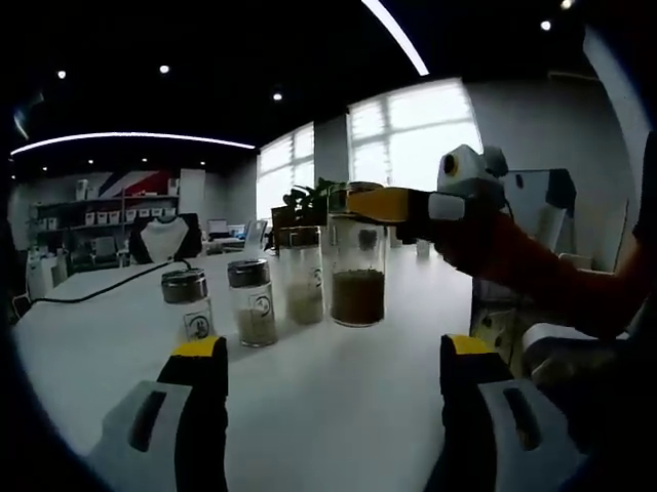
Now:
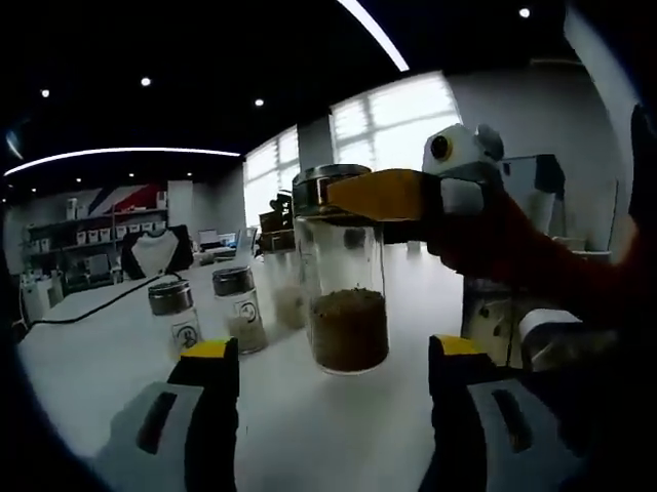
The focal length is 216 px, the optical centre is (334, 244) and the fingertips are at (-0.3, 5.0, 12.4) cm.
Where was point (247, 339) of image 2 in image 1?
[260, 333]
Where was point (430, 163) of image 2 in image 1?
[442, 174]
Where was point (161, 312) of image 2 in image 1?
[174, 300]
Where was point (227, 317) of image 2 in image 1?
[239, 309]
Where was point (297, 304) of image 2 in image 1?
[312, 300]
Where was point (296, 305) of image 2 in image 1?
[310, 301]
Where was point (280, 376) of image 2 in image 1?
[291, 371]
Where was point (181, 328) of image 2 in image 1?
[193, 318]
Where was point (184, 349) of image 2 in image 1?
[194, 339]
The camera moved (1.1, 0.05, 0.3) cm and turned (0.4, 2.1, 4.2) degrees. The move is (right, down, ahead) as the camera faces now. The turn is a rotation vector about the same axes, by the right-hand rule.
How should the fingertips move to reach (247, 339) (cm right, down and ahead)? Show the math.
Same point in image 1: (260, 333)
Lens distortion: too large to triangulate
Depth by eye: about 19.6 cm
Right of the camera: about -9.0 cm
Down from the camera: about 9.9 cm
Offset = (right, down, depth) - fingertips = (-9.0, 9.9, 19.6) - (-0.3, 5.0, 12.4) = (-8.7, 4.9, 7.2) cm
Between the fingers? no
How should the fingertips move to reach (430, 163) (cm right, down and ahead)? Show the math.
Same point in image 1: (442, 174)
Lens distortion: too large to triangulate
Depth by eye: about 18.0 cm
Right of the camera: about 9.1 cm
Down from the camera: about -7.7 cm
Offset = (right, down, depth) - fingertips = (9.1, -7.7, 18.0) - (-0.3, 5.0, 12.4) = (9.4, -12.7, 5.6) cm
Between the fingers? no
